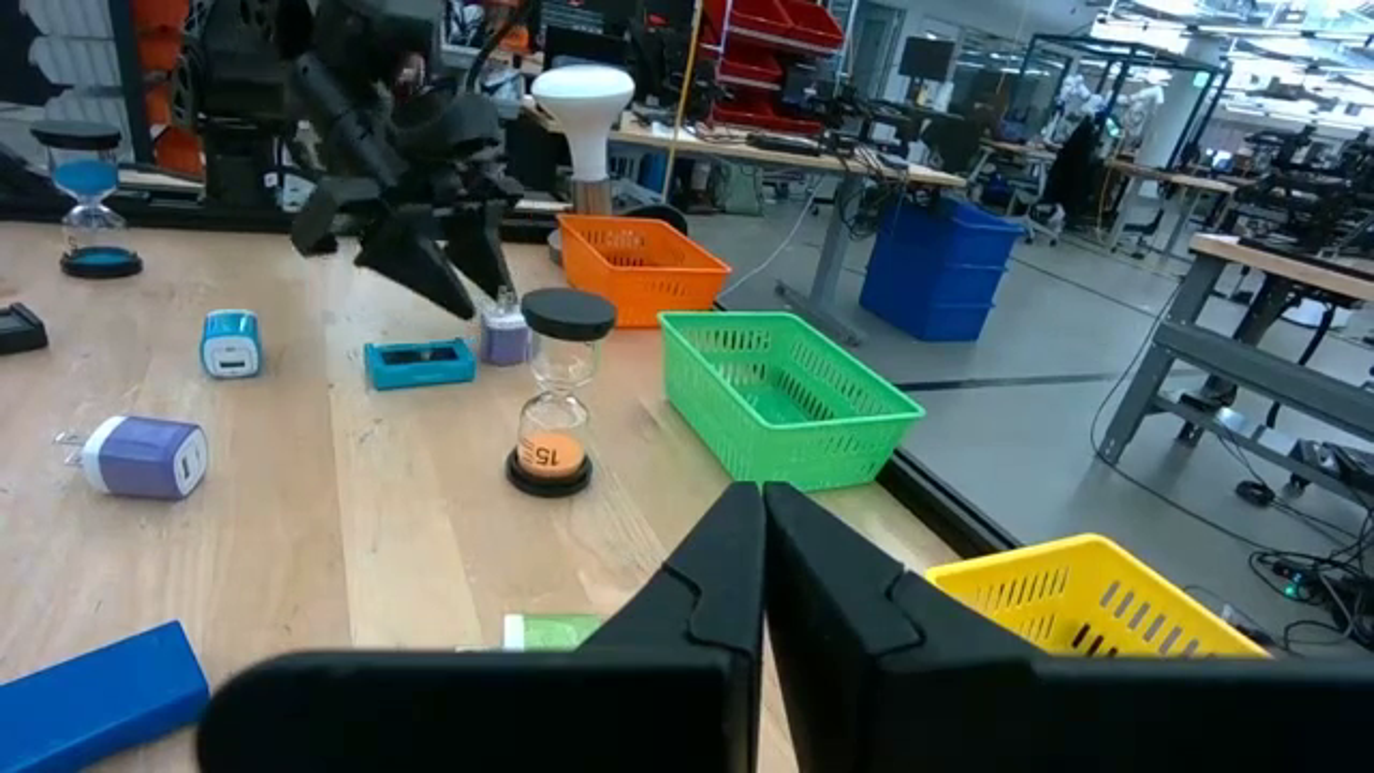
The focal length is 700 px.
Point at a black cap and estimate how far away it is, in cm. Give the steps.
Pixel: (569, 314)
Opposite edges: (524, 314), (615, 314)
Size in the image = 615 - 524 = 91 px
Actual size ≈ 4.4 cm
Distance = focal length · actual size / size in the image = 700 · 4.4 / 91 = 33.8 cm
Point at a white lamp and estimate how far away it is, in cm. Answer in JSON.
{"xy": [585, 93], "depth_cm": 64.4}
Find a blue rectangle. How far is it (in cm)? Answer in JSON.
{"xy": [112, 698], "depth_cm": 21.4}
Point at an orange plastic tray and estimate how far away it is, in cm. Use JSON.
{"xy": [660, 280], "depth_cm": 58.5}
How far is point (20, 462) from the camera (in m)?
0.326
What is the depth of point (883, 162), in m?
3.134
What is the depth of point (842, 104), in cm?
337.4
